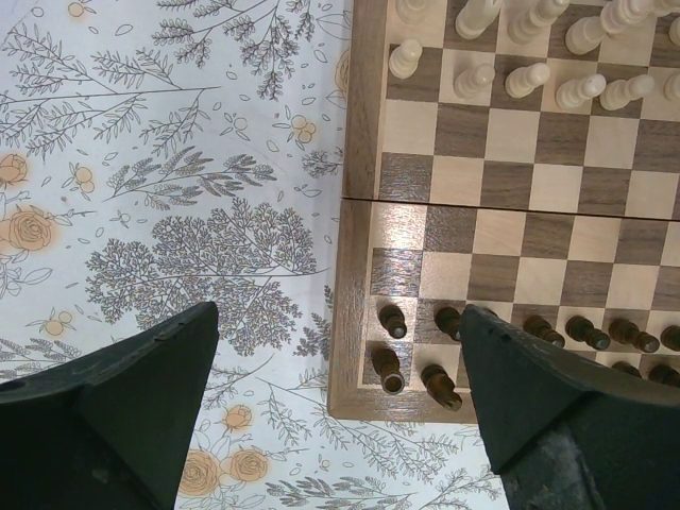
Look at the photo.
Query: Compared to the point at (587, 453), how much farther from the lens is the point at (292, 51)? (Unit: meters) Digits only.
Result: 0.184
Query: Compared to the point at (355, 124), how much farther from the lens is the point at (6, 332)? (Unit: meters) Digits only.
Result: 0.040
Query: Say the depth of the point at (622, 167). (Unit: meters) Digits only.
Result: 0.249
